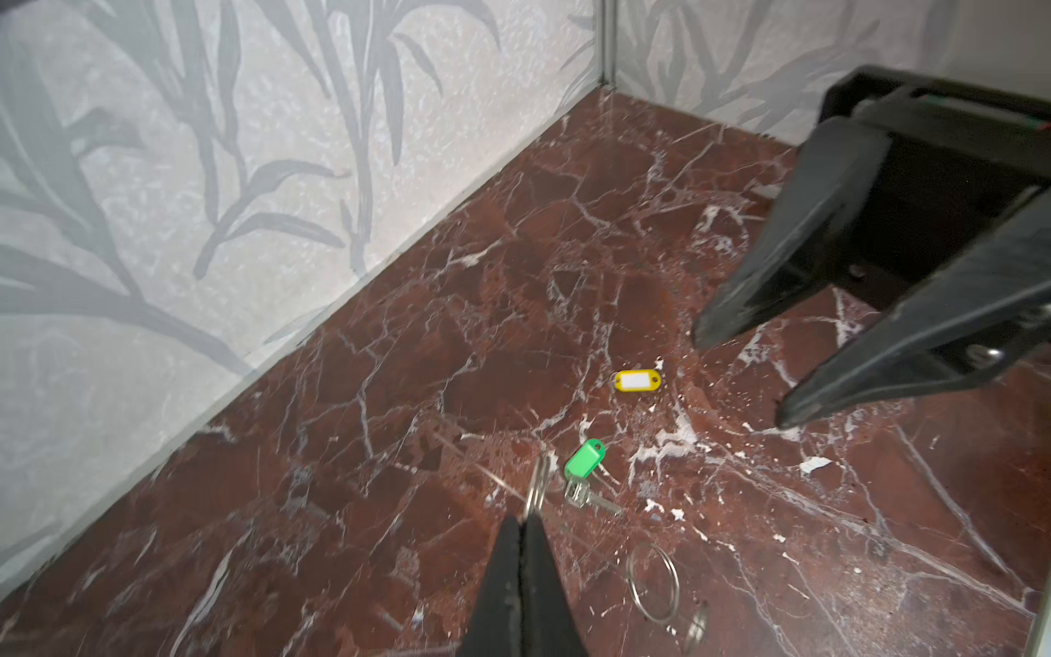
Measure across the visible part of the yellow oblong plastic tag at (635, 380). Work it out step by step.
Physical size ≈ 5.2 cm
Edges: (613, 381), (661, 380)
Apparent size = √((661 - 613)² + (381 - 380)²) = 48 px
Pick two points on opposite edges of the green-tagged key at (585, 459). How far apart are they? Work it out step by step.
Physical size ≈ 4.4 cm
Edges: (572, 476), (601, 441)
Apparent size = √((601 - 572)² + (476 - 441)²) = 45 px
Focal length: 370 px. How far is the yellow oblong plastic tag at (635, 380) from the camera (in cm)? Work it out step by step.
Depth = focal length · physical size / apparent size = 370 · 5.2 / 48 = 40.1 cm
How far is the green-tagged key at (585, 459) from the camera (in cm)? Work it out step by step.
Depth = focal length · physical size / apparent size = 370 · 4.4 / 45 = 36.2 cm
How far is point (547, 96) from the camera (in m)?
0.692
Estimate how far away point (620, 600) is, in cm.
31.5
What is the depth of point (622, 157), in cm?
60.0
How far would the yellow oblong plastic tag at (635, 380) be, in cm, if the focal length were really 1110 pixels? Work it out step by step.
Depth = focal length · physical size / apparent size = 1110 · 5.2 / 48 = 120.2 cm
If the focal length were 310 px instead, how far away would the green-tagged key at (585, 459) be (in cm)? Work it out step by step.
Depth = focal length · physical size / apparent size = 310 · 4.4 / 45 = 30.3 cm
